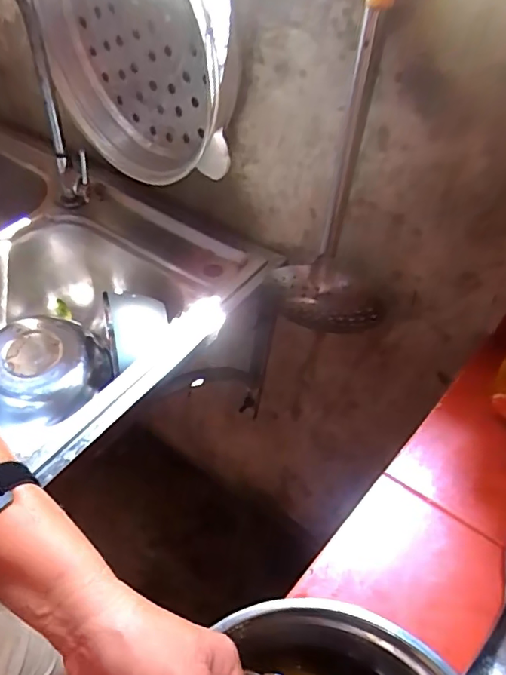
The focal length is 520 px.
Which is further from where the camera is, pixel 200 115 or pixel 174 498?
pixel 174 498

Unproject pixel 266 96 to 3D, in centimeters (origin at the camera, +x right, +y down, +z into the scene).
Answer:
(0.2, -24.4, 63.3)

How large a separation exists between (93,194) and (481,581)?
72.5cm

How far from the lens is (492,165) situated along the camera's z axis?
55.3 cm

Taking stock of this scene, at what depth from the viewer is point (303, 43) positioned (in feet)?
1.929

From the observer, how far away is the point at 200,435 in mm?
1219

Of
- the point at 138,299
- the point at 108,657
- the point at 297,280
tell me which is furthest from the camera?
the point at 138,299

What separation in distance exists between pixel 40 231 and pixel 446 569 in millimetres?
698

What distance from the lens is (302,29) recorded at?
0.582 meters

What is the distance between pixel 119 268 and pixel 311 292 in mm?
318

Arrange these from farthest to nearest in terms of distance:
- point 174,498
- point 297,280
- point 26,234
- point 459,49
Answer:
point 174,498
point 26,234
point 297,280
point 459,49

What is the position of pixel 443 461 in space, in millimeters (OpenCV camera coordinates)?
(167, 120, 504)

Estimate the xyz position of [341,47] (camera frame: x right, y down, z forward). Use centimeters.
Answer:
(6.9, -25.5, 57.3)

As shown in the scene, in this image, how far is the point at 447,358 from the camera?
0.671 meters

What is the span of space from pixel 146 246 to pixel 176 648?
600mm

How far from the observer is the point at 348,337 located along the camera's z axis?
75.2 centimetres

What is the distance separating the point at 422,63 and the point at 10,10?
0.557m

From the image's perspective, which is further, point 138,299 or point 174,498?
point 174,498

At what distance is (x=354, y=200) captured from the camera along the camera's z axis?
2.095 feet

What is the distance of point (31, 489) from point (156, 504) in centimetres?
111.7

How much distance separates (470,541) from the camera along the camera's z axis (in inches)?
17.93

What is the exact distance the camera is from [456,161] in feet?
1.871
